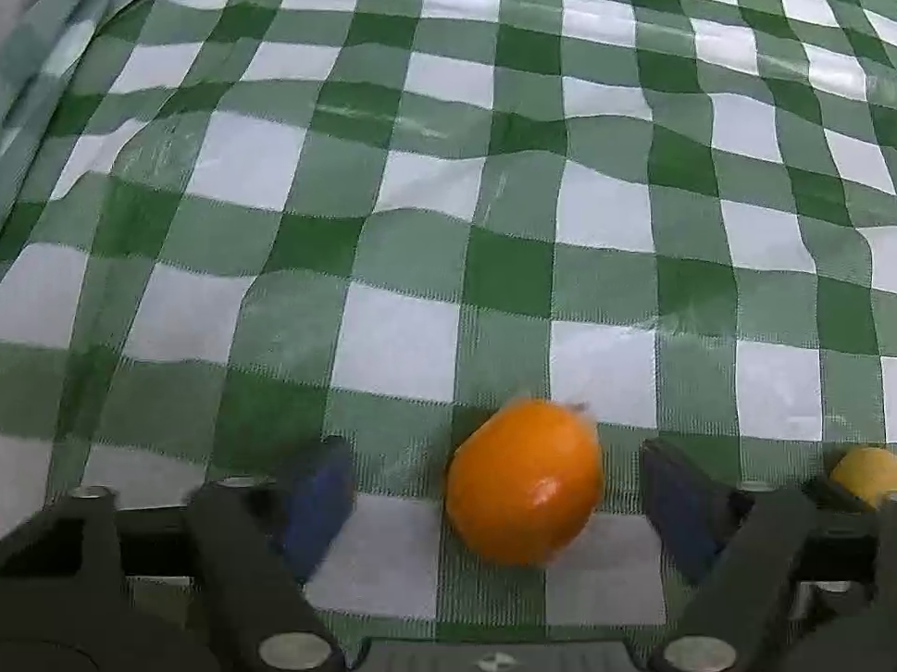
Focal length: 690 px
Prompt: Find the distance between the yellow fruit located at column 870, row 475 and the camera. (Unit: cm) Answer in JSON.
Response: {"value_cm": 18.3}

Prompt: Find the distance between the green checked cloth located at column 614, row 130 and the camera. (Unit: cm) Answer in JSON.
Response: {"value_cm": 25.5}

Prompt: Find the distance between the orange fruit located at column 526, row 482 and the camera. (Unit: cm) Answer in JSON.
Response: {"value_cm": 15.2}

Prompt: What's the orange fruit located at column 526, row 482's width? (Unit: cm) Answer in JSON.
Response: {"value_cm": 4.3}

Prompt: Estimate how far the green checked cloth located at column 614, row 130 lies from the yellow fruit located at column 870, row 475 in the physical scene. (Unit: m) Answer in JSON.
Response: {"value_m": 0.154}

